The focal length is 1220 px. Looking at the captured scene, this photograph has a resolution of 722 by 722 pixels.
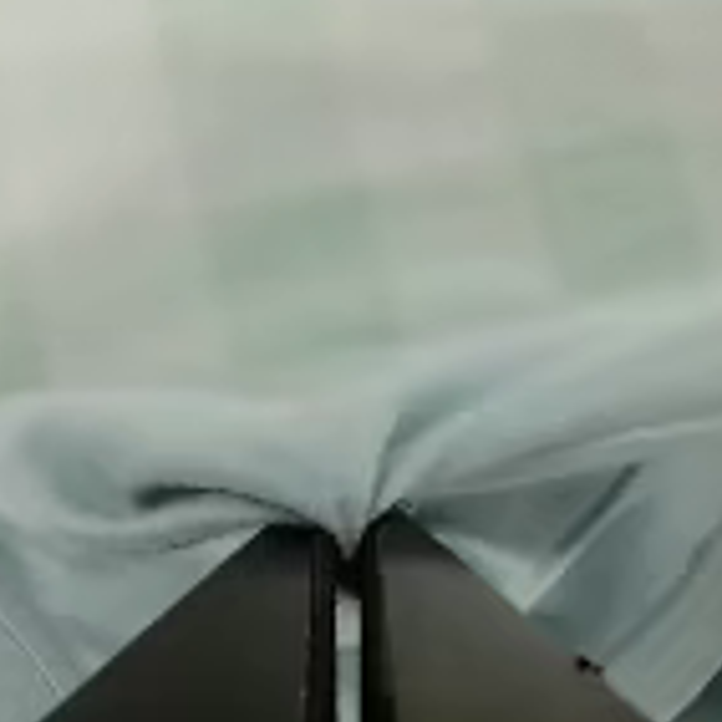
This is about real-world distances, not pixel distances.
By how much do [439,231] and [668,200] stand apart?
0.191 feet

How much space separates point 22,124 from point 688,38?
163mm

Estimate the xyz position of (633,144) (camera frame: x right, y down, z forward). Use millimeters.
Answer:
(66, -52, 295)

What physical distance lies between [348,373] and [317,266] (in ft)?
0.082

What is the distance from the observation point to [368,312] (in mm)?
275

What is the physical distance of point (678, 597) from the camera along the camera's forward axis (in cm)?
27.0

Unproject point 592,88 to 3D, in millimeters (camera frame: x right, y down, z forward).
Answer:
(56, -66, 296)

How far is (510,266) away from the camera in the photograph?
28.3cm

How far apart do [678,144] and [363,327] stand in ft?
0.304

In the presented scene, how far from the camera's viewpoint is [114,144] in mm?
271

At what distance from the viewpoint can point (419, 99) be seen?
0.943ft

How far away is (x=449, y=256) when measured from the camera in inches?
11.07

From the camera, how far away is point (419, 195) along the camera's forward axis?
0.283 metres

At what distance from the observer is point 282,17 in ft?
0.934

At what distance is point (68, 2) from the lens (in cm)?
27.5

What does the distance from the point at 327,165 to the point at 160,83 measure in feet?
0.138

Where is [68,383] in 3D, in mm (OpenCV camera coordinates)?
(-62, 5, 261)

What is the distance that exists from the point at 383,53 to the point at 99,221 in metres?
0.078
